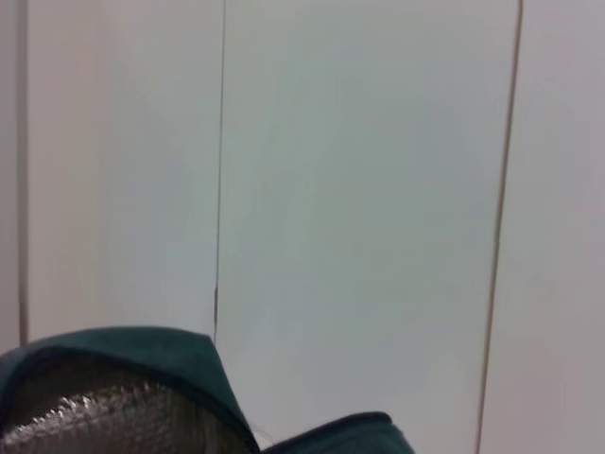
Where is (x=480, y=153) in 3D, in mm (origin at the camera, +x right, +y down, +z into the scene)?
(116, -51, 390)

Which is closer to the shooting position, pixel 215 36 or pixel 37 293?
pixel 215 36

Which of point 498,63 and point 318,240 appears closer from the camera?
point 498,63

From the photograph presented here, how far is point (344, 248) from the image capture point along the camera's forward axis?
1.593 ft

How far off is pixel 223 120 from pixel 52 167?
0.550m

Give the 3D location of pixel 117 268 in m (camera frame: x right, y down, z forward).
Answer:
(-0.281, 0.058, 0.847)

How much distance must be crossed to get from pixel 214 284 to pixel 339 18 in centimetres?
32.1

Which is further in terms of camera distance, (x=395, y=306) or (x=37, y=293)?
(x=37, y=293)

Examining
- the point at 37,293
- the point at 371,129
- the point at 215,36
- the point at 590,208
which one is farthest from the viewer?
the point at 37,293

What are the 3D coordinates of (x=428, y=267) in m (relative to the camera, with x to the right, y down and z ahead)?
(0.090, 0.029, 0.428)

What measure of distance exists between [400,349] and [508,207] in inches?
5.73

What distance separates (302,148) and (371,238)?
109 millimetres

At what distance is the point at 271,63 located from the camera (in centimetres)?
52.7

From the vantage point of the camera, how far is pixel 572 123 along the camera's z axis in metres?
0.348

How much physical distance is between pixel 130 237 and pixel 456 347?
527 millimetres

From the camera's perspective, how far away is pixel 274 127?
1.752 feet

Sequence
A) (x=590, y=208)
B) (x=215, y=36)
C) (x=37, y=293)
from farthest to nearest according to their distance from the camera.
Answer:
(x=37, y=293) > (x=215, y=36) > (x=590, y=208)

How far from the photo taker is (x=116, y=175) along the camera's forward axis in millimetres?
820

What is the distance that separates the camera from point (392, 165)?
1.443 feet

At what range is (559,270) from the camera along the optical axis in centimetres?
36.3

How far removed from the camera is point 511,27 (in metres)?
0.367

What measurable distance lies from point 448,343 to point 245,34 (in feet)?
1.116

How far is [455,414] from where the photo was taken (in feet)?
1.400
